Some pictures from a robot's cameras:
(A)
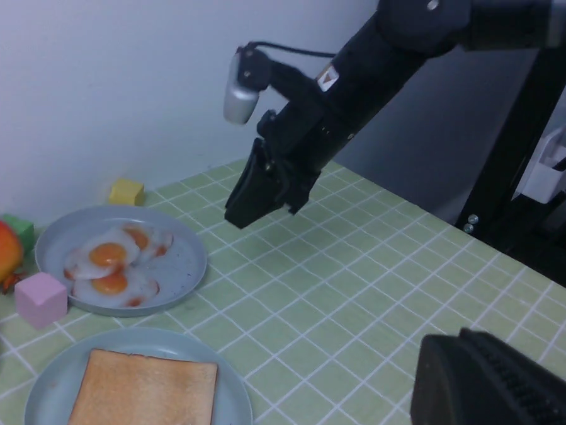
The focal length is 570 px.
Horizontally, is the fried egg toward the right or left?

left

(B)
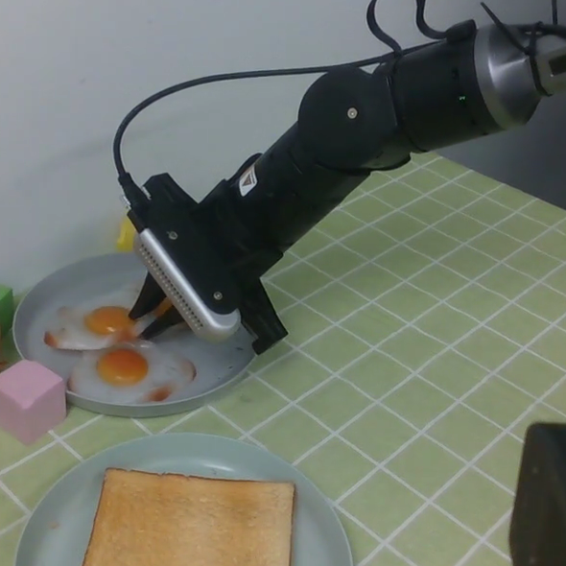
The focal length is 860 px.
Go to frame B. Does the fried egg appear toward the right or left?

left

